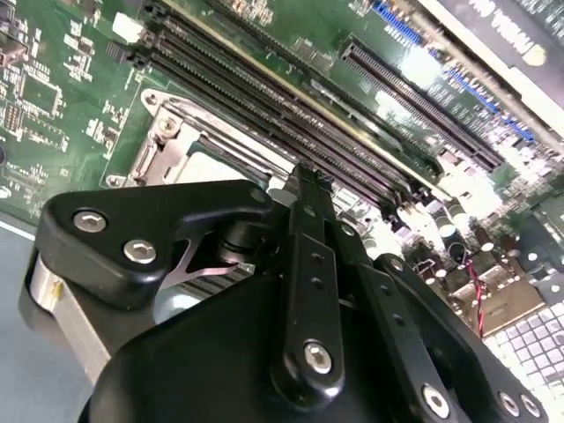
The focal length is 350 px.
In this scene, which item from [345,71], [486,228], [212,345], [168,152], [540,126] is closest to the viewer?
[212,345]

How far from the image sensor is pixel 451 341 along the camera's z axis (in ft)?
0.30

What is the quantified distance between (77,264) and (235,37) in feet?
0.31

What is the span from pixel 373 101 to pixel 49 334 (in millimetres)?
141

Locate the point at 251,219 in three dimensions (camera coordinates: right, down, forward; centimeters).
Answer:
(-0.9, 0.3, 10.7)

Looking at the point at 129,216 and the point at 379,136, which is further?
the point at 379,136

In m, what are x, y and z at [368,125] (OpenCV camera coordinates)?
(0.040, -0.038, 0.158)

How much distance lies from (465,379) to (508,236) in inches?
5.41

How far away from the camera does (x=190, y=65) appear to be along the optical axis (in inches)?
5.77

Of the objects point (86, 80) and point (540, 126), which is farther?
point (86, 80)

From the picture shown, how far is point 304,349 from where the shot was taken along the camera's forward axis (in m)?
0.06

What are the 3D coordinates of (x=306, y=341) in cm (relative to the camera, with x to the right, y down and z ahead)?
(0.5, 2.4, 6.5)

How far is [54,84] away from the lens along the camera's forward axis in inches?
6.23

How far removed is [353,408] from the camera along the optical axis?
0.208 ft

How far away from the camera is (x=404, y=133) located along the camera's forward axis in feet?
0.53

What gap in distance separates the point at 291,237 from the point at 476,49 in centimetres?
6.2

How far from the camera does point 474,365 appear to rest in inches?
3.29

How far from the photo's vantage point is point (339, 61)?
0.471ft

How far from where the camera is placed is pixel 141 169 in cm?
17.6

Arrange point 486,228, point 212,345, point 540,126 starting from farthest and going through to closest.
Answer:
point 486,228
point 540,126
point 212,345

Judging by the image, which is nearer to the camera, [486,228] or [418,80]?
[418,80]

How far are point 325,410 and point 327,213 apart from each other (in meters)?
0.08

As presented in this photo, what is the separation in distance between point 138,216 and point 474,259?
0.19m
